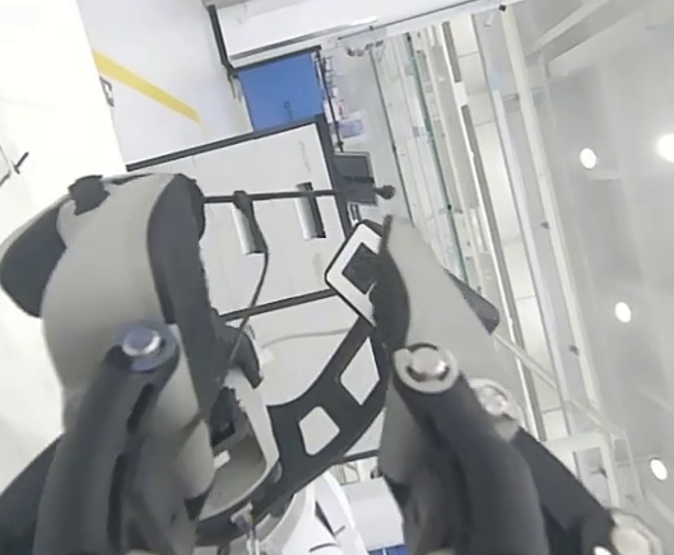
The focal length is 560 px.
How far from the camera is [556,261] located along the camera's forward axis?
4.593 m

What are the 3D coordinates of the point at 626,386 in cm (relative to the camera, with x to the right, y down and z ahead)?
(212.3, 74.9, 461.1)

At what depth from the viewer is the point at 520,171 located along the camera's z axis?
4513 mm

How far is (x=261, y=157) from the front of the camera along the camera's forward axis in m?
1.023

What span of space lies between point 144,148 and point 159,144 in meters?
0.170

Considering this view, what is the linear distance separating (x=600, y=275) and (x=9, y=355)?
4706 millimetres

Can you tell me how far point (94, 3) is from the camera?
163.1cm

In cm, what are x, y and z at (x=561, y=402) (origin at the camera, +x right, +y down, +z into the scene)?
(172.6, 92.3, 483.0)

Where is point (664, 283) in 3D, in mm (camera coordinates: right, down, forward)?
(2176, -16, 4085)

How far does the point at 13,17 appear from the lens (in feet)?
1.230

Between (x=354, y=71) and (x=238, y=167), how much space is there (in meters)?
3.516

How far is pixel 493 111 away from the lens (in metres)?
4.416

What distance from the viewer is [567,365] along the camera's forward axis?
4772 mm

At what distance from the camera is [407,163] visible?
4.473 meters

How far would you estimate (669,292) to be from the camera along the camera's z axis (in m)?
4.077
